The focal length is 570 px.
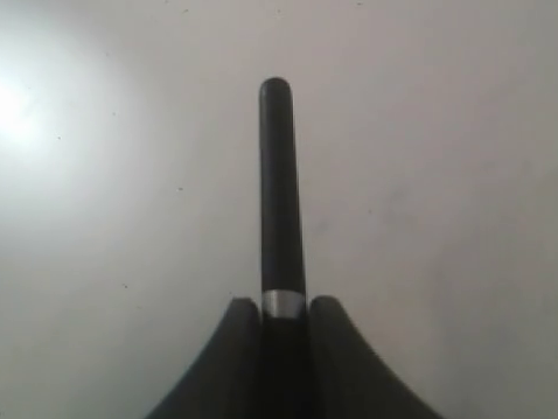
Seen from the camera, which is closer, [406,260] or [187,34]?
[406,260]

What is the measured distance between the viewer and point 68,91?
0.32 meters

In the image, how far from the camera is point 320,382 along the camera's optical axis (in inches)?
3.61

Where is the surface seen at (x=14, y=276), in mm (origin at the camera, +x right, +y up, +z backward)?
(-122, -31, -267)

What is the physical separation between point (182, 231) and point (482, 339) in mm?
121

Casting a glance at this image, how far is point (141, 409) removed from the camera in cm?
20.2

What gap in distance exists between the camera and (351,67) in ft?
0.75

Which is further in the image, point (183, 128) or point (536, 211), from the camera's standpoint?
point (183, 128)

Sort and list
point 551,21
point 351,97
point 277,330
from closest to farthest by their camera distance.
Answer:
point 277,330 → point 551,21 → point 351,97

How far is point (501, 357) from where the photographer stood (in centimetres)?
15.6

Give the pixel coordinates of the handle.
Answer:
(277, 184)

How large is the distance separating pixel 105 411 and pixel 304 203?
10.2 centimetres

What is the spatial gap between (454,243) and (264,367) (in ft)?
0.30

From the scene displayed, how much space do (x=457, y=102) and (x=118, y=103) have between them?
172 millimetres

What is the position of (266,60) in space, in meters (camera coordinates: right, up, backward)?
(-0.005, 0.067, -0.254)

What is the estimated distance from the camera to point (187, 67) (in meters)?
0.28

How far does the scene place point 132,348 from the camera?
0.21 m

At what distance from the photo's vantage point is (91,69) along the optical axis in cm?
31.9
